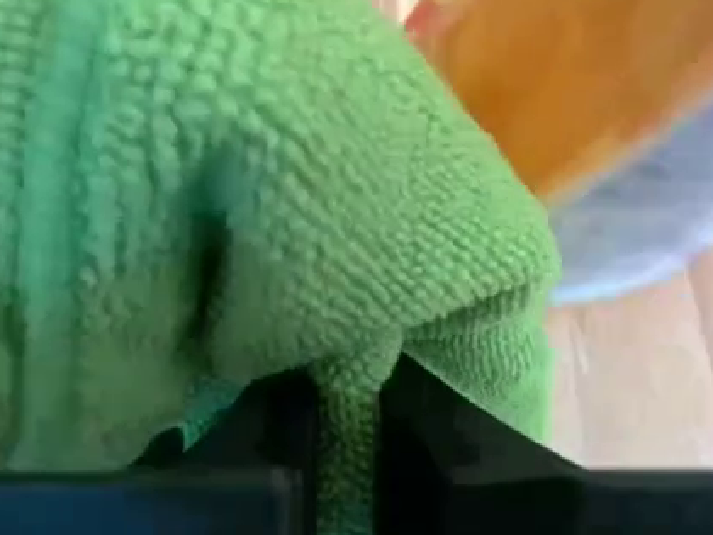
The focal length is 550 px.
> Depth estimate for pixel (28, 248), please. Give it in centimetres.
About 7.5 cm
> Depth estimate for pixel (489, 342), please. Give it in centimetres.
About 9.8 cm
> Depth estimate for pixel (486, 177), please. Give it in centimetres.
About 9.0 cm
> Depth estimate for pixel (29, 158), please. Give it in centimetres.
About 7.2 cm
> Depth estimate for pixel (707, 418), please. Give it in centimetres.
About 16.2 cm
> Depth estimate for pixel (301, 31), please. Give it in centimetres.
About 7.7 cm
